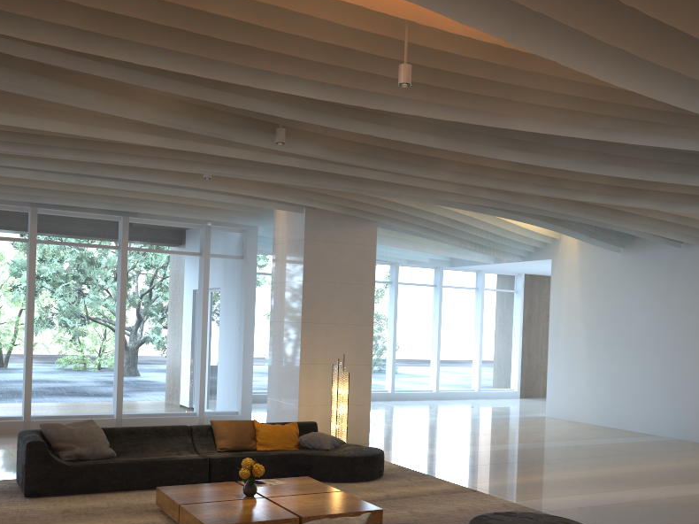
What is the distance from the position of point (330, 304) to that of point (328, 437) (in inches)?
112

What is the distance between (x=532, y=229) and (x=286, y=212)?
18.8ft

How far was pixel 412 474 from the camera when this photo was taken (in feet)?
31.5

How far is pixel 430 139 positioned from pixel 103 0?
3.24 metres

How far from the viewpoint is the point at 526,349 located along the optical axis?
21816 mm

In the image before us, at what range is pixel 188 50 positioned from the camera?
17.4 feet

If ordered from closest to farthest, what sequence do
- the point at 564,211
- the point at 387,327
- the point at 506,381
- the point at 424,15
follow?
the point at 424,15
the point at 564,211
the point at 387,327
the point at 506,381

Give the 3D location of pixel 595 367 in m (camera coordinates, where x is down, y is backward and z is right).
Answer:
(2.18, -15.90, 5.07)

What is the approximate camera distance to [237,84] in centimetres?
619

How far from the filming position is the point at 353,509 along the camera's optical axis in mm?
6767

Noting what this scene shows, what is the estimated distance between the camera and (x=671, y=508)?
321 inches

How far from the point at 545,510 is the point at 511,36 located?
205 inches

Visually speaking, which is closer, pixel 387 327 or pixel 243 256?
pixel 243 256

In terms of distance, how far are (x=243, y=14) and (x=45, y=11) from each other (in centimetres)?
117

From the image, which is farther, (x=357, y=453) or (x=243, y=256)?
(x=243, y=256)

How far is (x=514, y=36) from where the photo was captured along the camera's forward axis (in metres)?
4.63

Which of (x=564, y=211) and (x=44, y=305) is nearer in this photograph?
(x=564, y=211)

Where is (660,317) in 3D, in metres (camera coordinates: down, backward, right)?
(1.04, -14.55, 5.87)

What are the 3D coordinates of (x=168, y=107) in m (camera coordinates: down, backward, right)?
(-1.26, -6.70, -1.49)

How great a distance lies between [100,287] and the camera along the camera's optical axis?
13060 millimetres

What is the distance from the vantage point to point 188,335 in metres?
13.7

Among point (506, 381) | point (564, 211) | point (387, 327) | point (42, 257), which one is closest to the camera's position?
point (564, 211)

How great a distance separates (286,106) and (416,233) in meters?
7.85
